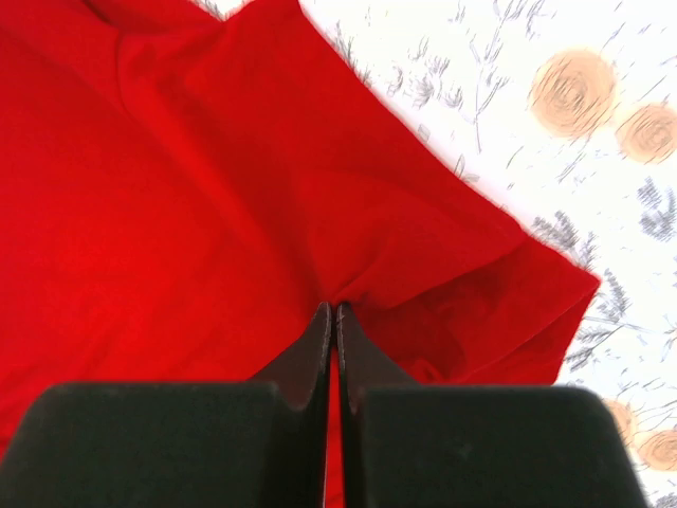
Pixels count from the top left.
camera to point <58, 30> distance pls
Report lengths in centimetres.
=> 19.6
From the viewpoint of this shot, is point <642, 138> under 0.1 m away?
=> no
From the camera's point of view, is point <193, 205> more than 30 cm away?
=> no
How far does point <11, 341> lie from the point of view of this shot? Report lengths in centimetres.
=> 25.3
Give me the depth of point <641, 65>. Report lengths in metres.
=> 0.182
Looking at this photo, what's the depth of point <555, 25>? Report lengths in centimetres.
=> 18.2
